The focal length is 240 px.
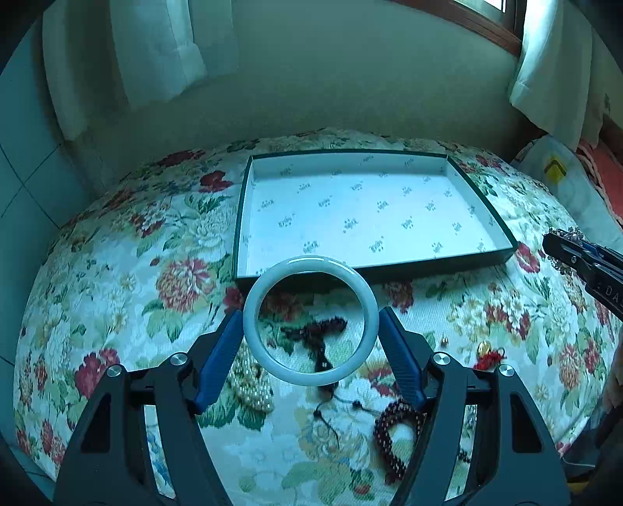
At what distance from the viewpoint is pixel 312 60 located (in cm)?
40.4

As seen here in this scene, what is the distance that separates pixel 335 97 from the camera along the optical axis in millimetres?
482

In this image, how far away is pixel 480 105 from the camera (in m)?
0.493

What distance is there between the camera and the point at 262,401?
153 millimetres

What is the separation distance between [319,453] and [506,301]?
25.7 cm

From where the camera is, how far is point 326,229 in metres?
0.276

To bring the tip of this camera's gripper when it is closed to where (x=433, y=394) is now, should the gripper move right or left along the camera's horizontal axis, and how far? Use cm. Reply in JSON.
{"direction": "right", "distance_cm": 3.8}

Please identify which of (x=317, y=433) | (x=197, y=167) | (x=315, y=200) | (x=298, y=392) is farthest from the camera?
(x=197, y=167)

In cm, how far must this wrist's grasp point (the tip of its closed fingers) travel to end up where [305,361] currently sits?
7.8

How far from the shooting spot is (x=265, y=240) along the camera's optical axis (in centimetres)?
26.5

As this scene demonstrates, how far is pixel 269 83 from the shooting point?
433 mm

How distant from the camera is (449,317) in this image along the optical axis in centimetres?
20.5

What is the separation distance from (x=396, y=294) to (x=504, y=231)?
0.188 metres

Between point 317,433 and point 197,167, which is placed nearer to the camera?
point 317,433

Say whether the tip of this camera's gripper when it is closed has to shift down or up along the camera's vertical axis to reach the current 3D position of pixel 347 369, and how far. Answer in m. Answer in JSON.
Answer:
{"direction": "down", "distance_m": 0.024}

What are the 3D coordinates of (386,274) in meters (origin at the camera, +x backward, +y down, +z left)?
(-0.217, 0.022, -0.070)

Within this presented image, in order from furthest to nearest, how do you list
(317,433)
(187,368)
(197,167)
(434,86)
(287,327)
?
1. (434,86)
2. (197,167)
3. (287,327)
4. (317,433)
5. (187,368)

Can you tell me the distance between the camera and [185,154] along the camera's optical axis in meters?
0.459

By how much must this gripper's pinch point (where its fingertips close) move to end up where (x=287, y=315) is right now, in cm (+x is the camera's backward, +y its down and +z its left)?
(-8.1, 2.4, 2.1)

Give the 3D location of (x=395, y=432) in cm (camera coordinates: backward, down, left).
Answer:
(-14.2, 14.4, -6.7)

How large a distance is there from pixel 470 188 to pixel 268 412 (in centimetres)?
38.9

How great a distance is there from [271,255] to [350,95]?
18.10 inches

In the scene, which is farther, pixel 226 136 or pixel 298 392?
pixel 226 136

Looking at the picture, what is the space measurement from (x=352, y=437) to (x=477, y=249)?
26.1 cm

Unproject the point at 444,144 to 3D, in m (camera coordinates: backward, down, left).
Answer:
(-0.505, -0.276, -0.345)

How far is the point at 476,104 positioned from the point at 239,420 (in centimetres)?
87.1

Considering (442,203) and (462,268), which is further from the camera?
(442,203)
